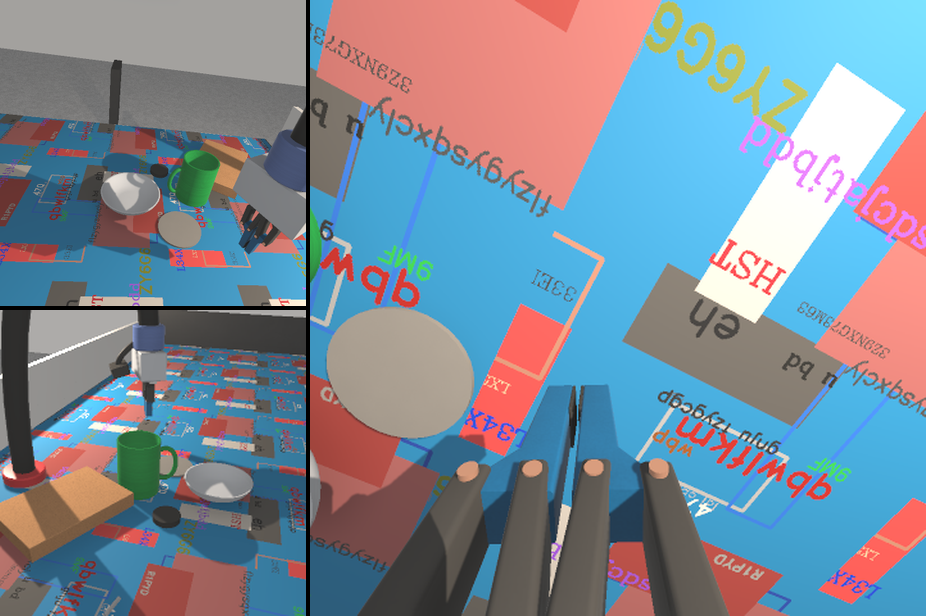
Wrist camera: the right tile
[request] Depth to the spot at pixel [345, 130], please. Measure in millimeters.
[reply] 155
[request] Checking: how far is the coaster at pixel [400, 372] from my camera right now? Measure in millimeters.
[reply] 190
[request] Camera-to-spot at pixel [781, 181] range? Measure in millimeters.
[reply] 173
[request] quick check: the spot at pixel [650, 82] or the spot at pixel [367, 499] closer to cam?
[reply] spot at pixel [650, 82]
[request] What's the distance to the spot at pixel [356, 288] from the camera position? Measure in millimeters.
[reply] 178
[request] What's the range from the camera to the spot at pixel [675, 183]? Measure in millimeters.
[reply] 171
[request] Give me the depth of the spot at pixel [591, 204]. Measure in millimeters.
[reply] 171
